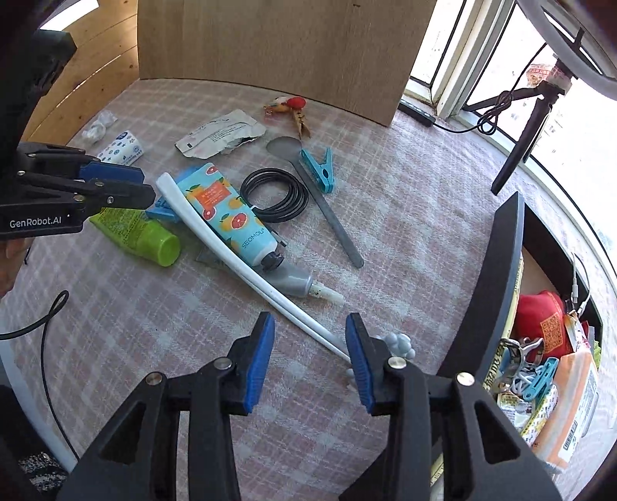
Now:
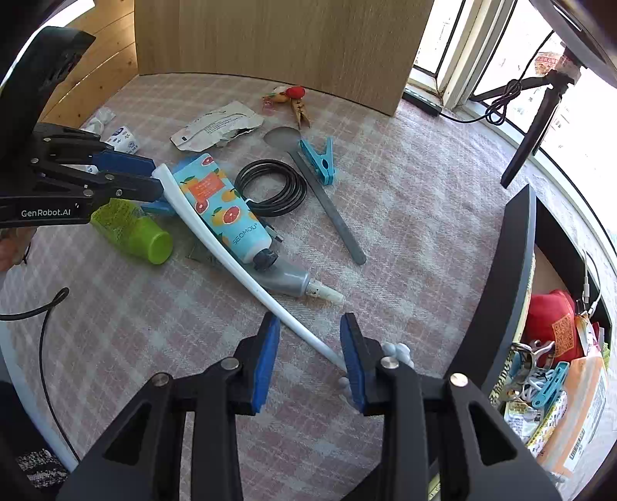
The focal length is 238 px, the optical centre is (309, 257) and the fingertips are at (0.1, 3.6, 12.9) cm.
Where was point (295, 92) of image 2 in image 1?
[296, 102]
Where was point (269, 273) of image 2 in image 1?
[275, 275]
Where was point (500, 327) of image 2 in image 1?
[489, 325]
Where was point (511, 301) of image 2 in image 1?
[499, 301]
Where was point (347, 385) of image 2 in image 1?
[351, 381]
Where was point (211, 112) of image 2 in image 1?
[215, 120]
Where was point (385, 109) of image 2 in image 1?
[381, 120]
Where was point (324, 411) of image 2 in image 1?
[326, 404]
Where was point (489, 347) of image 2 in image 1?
[478, 344]
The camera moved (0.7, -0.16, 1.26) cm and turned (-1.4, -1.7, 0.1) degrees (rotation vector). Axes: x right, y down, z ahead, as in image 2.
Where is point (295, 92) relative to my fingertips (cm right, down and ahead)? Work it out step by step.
In image 1: (296, 102)
Lens distortion: too large to triangulate
Depth by eye ≈ 21.9 cm
Right of the camera ≈ -1.5 cm
Down from the camera ≈ -18.5 cm
Offset = (right, down, depth) − fingertips = (-1.5, -18.5, 21.9) − (0.1, 3.6, 12.9) = (-1.6, -22.1, 9.0) cm
Between the fingers? no
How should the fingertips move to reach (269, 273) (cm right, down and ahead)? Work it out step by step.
In image 1: (275, 275)
Lens distortion: small
With the camera's turn undone = (275, 275) rotated by (1.4, 1.7, -0.1) degrees = (282, 269)
Shift in x = 282 − 269 = 13 px
Pixels from centre = 282 − 309 = -27 px
Depth = (focal length × move right − pixels from centre × move ahead) / shift = (238 × 0.7 − (-27) × 1.26) / 13 = (166.6 − (-34.02)) / 13 = 200.62 / 13 = 15.4 cm
Right of the camera = (x − centre x) × depth / focal length = (269 − 309) × 15.4 / 238 = -2.6 cm
Down from the camera = (y − centre y) × depth / focal length = (273 − 257) × 15.4 / 238 = 1.0 cm
Offset = (right, down, depth) − fingertips = (-2.6, 1.0, 15.4) − (0.1, 3.6, 12.9) = (-2.7, -2.6, 2.5) cm
Between the fingers? no
